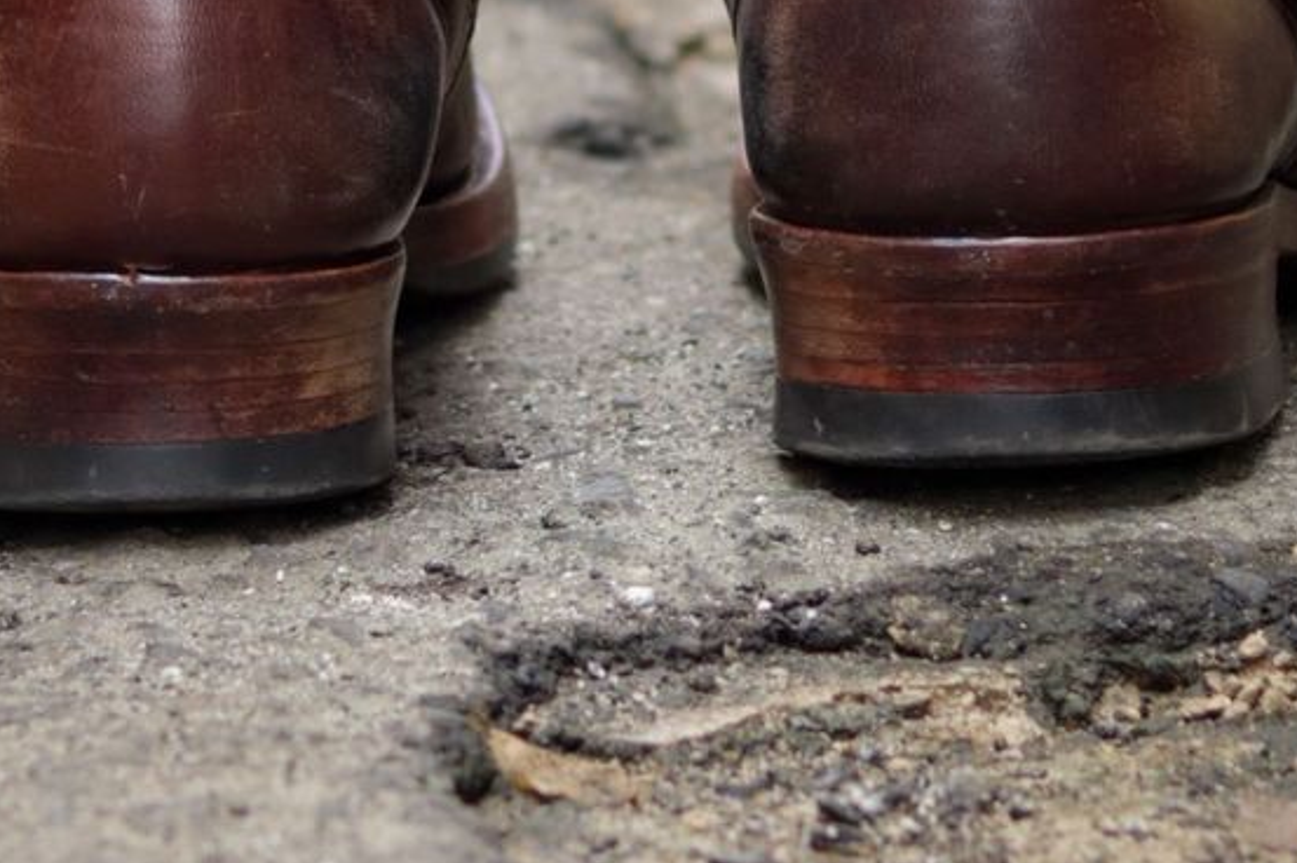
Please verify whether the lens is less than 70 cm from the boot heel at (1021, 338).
No.
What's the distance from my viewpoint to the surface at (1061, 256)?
~100.4 cm.
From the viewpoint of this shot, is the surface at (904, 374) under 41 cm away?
No.
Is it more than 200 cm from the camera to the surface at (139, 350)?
No.
